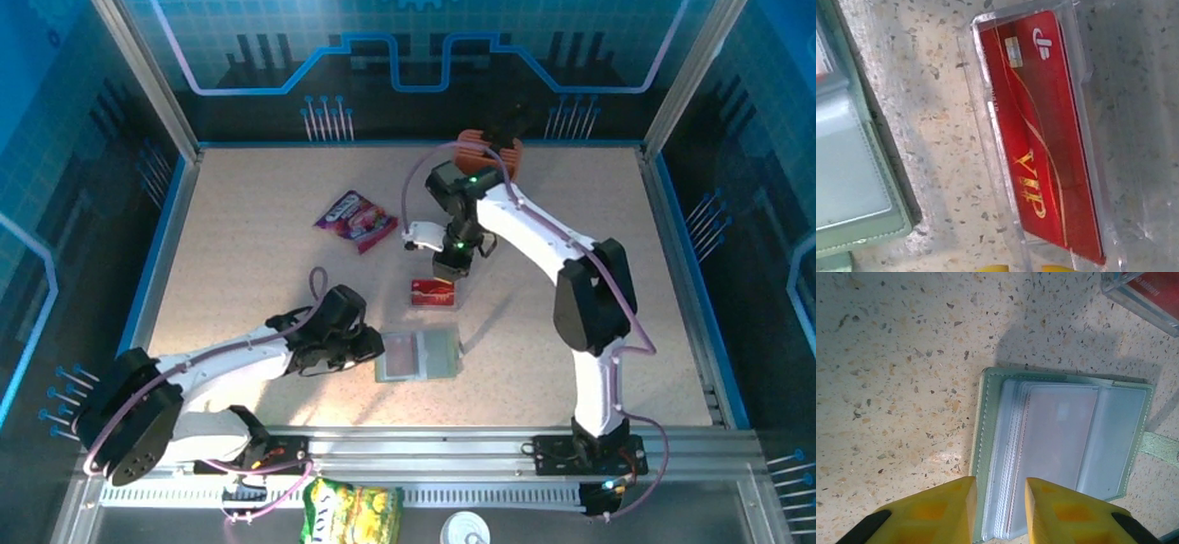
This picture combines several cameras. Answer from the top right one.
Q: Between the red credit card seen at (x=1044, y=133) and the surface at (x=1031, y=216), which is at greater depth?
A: the surface at (x=1031, y=216)
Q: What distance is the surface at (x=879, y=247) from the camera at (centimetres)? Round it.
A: about 21cm
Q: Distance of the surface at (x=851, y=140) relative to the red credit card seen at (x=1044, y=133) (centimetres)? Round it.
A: about 10cm
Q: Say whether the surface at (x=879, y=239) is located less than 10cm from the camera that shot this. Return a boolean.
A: false
